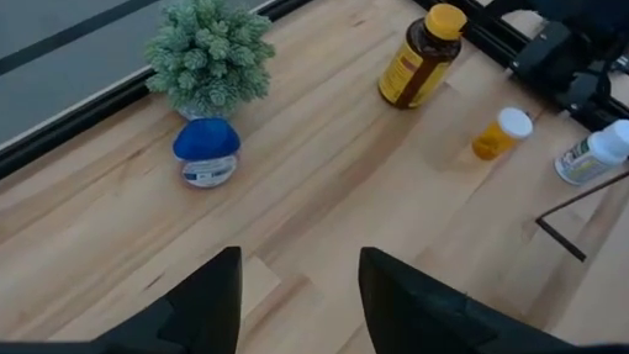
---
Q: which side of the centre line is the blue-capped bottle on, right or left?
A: Left
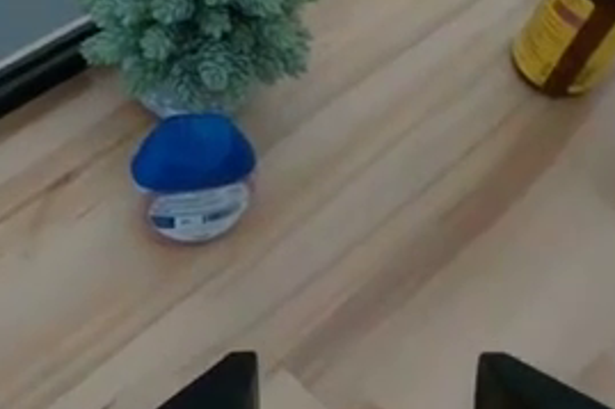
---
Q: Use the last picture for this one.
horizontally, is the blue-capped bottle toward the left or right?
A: Left
